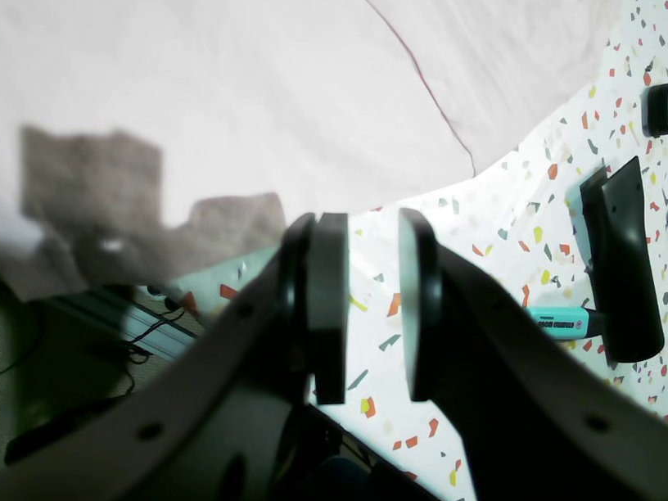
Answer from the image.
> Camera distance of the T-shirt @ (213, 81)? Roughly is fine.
Close to 21 centimetres.
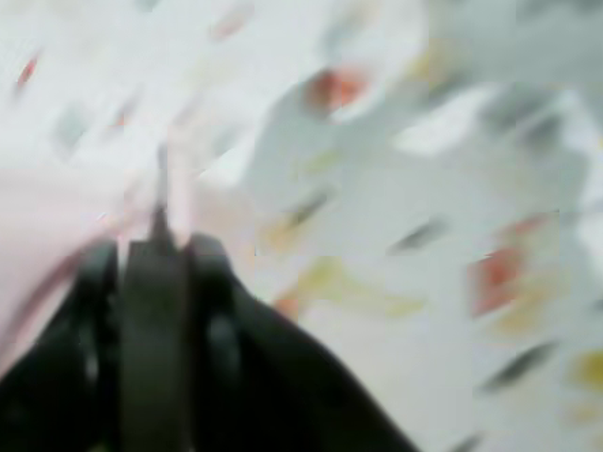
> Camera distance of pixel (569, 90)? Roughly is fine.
Close to 19 centimetres.
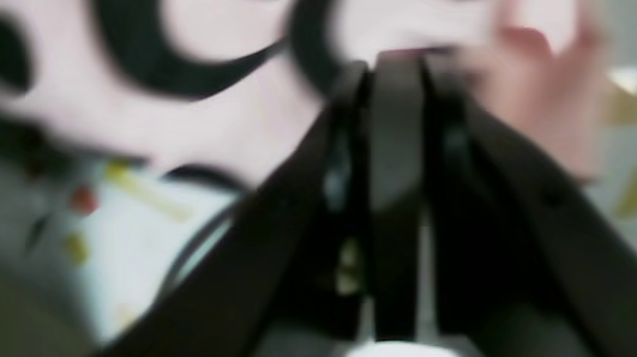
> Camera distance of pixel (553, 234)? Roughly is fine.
Close to 7 centimetres.
